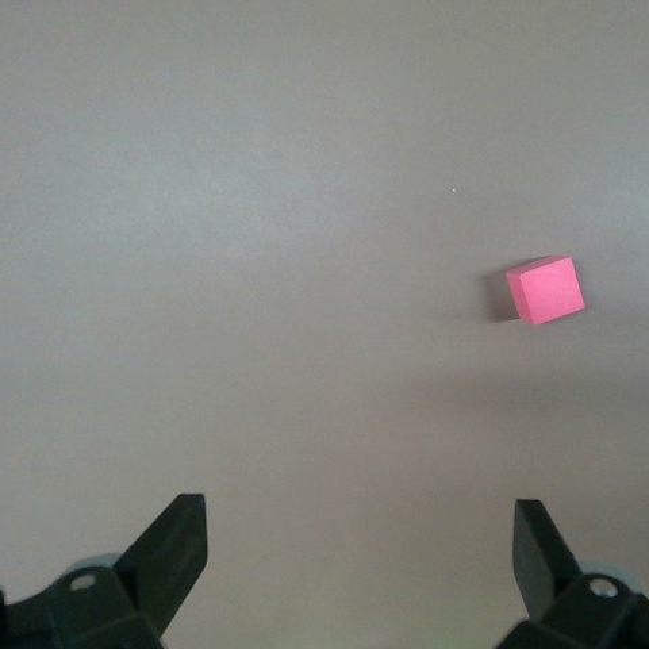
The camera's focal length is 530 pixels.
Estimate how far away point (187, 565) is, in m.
0.139
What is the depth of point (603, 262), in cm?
62.4
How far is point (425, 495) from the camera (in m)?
0.665
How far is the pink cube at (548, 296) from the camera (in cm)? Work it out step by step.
Actual size ≈ 6.5 cm
Edges: (537, 261), (555, 318)
Size in pixels = √((555 - 537)² + (318 - 261)²) = 60 px
Depth = focal length · actual size / size in pixels = 530 · 6.5 / 60 = 57.4 cm
